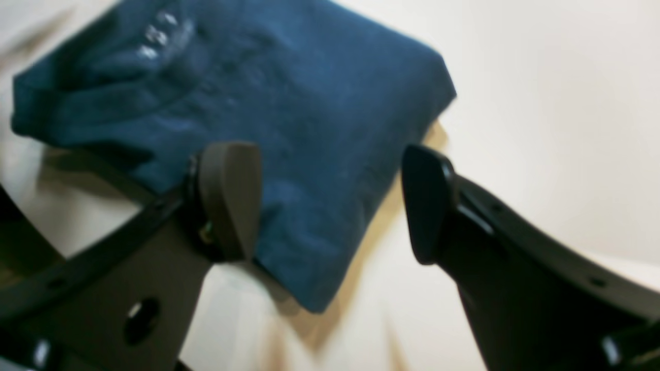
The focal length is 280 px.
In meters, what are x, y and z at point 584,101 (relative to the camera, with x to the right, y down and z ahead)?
(0.223, -0.074, 0.245)

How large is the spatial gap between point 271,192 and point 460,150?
150mm

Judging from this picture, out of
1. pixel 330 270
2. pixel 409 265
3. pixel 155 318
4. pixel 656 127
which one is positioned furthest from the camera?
pixel 656 127

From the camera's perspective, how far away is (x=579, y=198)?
22.2 cm

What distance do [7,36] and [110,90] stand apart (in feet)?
0.426

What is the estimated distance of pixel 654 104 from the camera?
25.3 centimetres

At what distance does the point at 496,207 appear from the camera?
0.073 meters

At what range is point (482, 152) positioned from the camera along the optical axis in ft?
0.726

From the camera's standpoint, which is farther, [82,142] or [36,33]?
[36,33]

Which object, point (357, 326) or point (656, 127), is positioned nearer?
point (357, 326)

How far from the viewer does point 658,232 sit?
22.3 centimetres

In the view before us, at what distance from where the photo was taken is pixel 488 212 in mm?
71

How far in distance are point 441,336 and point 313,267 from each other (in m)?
0.107

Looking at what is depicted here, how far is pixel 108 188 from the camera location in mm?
183

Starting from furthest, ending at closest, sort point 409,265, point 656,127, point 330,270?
point 656,127, point 409,265, point 330,270

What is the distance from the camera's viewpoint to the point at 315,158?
16.1 cm

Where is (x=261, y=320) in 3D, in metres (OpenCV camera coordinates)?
(-0.043, 0.084, 0.176)

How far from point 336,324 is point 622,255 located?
0.743 feet

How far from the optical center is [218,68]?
0.573 ft

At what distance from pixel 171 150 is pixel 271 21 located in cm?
9.9

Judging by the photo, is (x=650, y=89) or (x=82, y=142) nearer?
(x=82, y=142)

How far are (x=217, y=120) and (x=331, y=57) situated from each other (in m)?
0.078

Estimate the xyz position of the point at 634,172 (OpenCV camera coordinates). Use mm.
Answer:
(256, -11, 234)
